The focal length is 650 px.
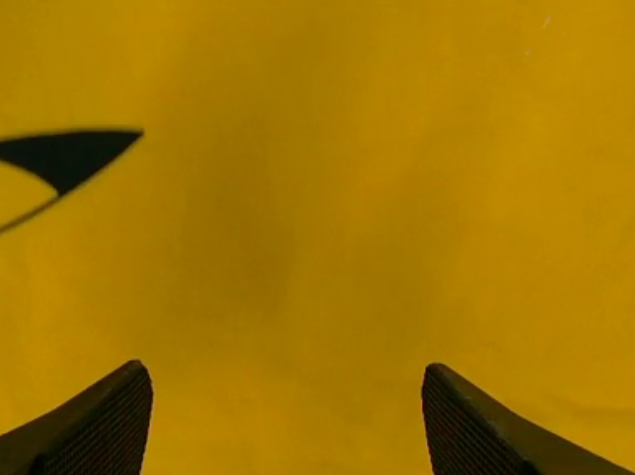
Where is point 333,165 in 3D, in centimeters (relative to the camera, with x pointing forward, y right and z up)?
(23.4, 0.5, 2.5)

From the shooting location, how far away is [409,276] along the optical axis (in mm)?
239

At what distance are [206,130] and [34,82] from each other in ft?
0.197

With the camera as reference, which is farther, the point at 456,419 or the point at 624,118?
the point at 624,118

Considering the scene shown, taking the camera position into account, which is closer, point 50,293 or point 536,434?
point 536,434

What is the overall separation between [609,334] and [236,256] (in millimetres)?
144

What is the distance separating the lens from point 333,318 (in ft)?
0.776

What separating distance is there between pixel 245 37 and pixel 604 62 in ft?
0.408

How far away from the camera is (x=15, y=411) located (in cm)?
22.5

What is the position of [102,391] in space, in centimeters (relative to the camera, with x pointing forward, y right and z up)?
(12.0, -4.1, -2.9)

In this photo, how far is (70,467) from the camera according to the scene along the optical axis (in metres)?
0.094

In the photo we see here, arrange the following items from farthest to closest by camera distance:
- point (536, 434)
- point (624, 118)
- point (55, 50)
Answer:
point (624, 118), point (55, 50), point (536, 434)

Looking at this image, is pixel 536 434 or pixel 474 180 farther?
pixel 474 180

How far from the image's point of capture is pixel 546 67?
9.23 inches

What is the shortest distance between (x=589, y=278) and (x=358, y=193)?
0.094 m

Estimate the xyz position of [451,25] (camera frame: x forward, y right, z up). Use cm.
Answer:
(22.7, 4.5, 7.1)

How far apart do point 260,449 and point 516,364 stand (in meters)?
0.102

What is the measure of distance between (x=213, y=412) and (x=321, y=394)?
40 mm

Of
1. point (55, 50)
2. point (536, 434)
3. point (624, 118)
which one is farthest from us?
point (624, 118)

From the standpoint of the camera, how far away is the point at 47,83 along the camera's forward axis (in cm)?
22.2

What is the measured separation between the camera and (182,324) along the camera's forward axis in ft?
0.757

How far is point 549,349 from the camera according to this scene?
24.6cm

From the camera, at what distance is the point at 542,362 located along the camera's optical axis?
0.246 metres
